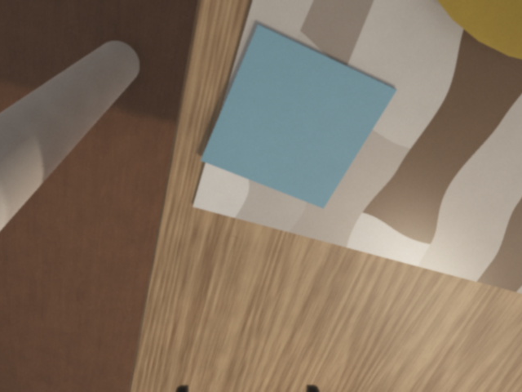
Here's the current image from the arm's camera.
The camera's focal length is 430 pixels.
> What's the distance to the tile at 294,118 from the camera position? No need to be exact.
Close to 27 cm.
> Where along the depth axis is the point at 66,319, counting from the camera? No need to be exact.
128 cm from the camera.
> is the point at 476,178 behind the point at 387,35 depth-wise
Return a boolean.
True
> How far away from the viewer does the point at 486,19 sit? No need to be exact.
24 cm, roughly.
